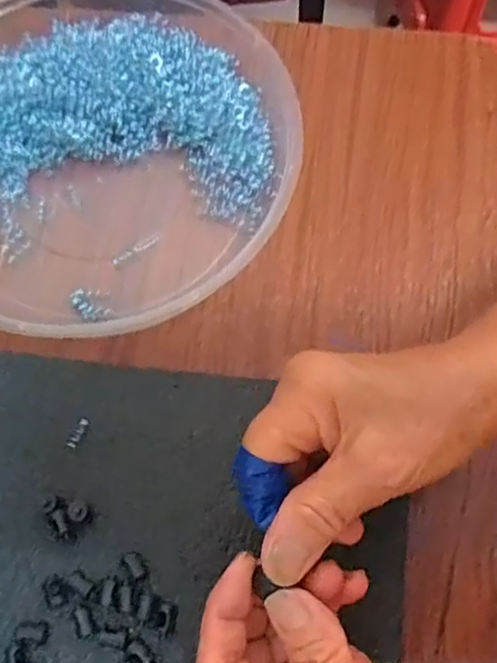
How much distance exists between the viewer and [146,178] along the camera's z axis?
39.6cm

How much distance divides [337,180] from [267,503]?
0.737 feet

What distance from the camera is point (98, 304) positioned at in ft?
1.166

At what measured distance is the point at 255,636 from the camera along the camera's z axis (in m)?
0.244

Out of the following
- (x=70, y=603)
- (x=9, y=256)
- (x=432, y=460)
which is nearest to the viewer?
(x=432, y=460)

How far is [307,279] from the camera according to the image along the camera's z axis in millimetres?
370

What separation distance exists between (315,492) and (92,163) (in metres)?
0.262

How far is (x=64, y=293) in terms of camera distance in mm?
362

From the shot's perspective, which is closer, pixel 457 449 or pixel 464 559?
pixel 457 449

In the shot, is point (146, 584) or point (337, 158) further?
point (337, 158)

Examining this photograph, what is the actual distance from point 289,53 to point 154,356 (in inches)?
8.49

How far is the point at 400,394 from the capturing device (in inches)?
8.79

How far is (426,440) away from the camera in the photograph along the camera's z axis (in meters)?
0.221

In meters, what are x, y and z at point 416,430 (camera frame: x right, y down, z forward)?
(0.059, 0.035, 0.221)

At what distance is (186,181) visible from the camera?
0.393 m

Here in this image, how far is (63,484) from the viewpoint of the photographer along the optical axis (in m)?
0.304

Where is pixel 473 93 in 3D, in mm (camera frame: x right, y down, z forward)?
(136, -142, 414)

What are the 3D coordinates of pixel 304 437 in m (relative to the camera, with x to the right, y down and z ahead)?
(0.020, 0.039, 0.228)

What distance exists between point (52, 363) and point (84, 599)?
0.400 ft

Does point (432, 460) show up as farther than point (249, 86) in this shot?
No

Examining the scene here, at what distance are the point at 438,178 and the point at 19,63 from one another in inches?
10.14

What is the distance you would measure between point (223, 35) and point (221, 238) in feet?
0.421

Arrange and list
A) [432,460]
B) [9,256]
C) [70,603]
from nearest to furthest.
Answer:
1. [432,460]
2. [70,603]
3. [9,256]
